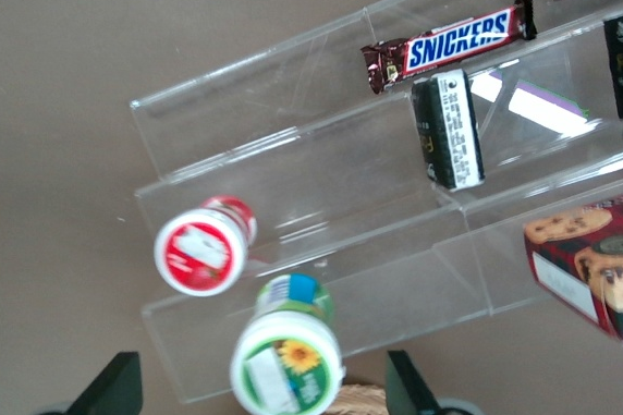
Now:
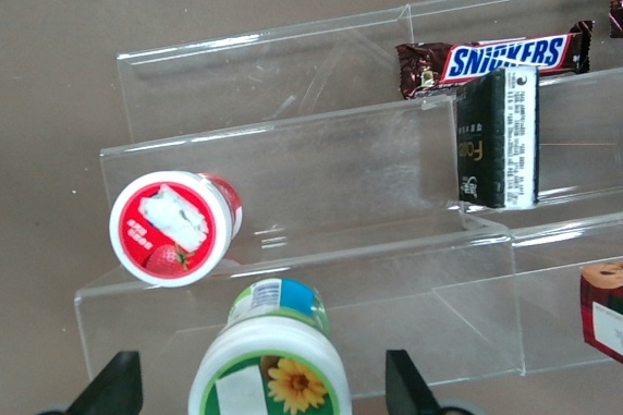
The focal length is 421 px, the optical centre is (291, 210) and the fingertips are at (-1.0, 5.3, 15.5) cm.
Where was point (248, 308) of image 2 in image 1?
[266, 303]
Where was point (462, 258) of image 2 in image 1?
[427, 234]
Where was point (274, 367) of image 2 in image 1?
[281, 347]
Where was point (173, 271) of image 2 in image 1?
[209, 284]
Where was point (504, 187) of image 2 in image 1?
[453, 172]
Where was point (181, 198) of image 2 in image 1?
[203, 232]
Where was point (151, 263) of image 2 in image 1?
[192, 281]
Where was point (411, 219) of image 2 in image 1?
[392, 201]
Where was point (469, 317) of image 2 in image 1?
[441, 277]
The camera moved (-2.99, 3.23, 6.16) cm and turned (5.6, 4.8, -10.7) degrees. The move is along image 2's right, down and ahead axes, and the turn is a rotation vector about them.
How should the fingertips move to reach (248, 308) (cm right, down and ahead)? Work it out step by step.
In image 1: (266, 303)
Lens distortion: small
Without the rotation = (266, 303) rotated by (-5.6, -4.8, 10.7) degrees = (208, 338)
Disparity in x = 208 − 248 = -40 px
Pixels from centre = 208 − 291 = -83 px
Depth = (focal length × move right − pixels from centre × move ahead) ÷ disparity = (421 × (-2.99) − (-83) × 6.16) ÷ (-40) = (-1258.79 − (-511.28)) ÷ (-40) = -747.51 ÷ (-40) = 18.7 cm
Right of the camera = (x − centre x) × depth ÷ focal length = (248 − 291) × 18.7 ÷ 421 = -1.9 cm
Down from the camera = (y − centre y) × depth ÷ focal length = (308 − 210) × 18.7 ÷ 421 = 4.4 cm
Offset = (right, down, depth) − fingertips = (-1.9, 4.4, 18.7) − (-1.0, 5.3, 15.5) = (-0.9, -0.9, 3.2) cm
Between the fingers? no
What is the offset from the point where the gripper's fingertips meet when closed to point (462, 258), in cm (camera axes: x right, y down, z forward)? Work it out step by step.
In image 1: (427, 234)
Lens distortion: small
Without the rotation = (427, 234) rotated by (-5.6, -4.8, 10.7) degrees = (380, 296)
Disparity in x = 380 − 462 = -82 px
Pixels from centre = 380 − 291 = 89 px
Depth = (focal length × move right − pixels from centre × move ahead) ÷ disparity = (421 × (-2.99) − 89 × 6.16) ÷ (-82) = (-1258.79 − 548.24) ÷ (-82) = -1807.03 ÷ (-82) = 22.0 cm
Right of the camera = (x − centre x) × depth ÷ focal length = (462 − 291) × 22.0 ÷ 421 = 8.9 cm
Down from the camera = (y − centre y) × depth ÷ focal length = (258 − 210) × 22.0 ÷ 421 = 2.5 cm
Offset = (right, down, depth) − fingertips = (8.9, 2.5, 22.0) − (-1.0, 5.3, 15.5) = (9.9, -2.8, 6.5) cm
Between the fingers? no
